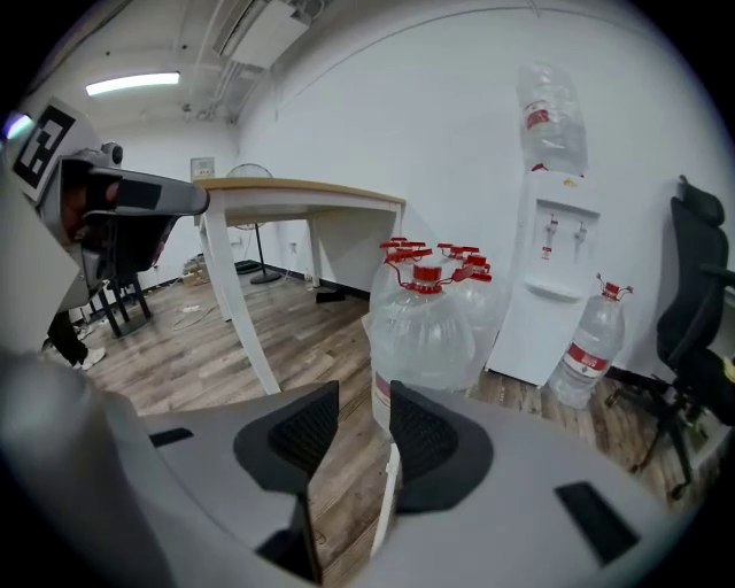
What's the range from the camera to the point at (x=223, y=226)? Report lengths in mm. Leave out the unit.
343

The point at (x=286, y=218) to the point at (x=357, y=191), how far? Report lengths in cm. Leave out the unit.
91.0

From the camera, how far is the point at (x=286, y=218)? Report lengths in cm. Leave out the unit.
126.9

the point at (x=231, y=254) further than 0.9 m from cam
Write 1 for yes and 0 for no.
0

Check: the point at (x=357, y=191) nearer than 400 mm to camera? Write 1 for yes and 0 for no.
0

